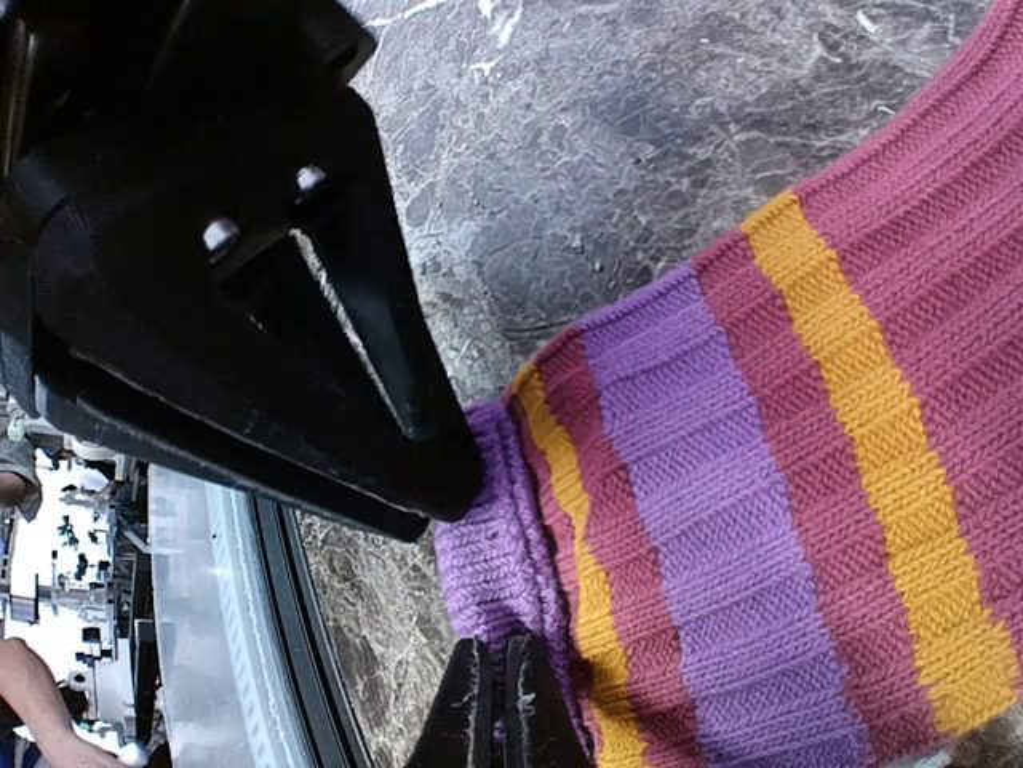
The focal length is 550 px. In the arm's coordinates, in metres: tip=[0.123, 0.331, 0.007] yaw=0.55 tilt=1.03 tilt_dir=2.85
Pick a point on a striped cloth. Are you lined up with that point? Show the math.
Striped cloth: at (747, 511)
Where the gripper would land if lowered straight down: (499, 662)
Offset right in the image ≈ 0.048 m
Offset up in the image ≈ 0.028 m
Image right, in the arm's axes = (cos(yaw), sin(yaw)) = (cos(0.55), sin(0.55)) = (0.853, 0.523)
Image up, in the arm's axes = (-sin(yaw), cos(yaw)) = (-0.523, 0.853)
Move = offset right × image right + offset up × image up = 0.048 × (0.853, 0.523) + 0.028 × (-0.523, 0.853) = (0.026, 0.049) m
New position = tip + move = (0.123, 0.331) + (0.026, 0.049) = (0.149, 0.380) m
Length of the move = √(0.026² + 0.049²) = 0.055 m
Lined up (within 0.02 m)? 0.055 ≥ 0.02, so no
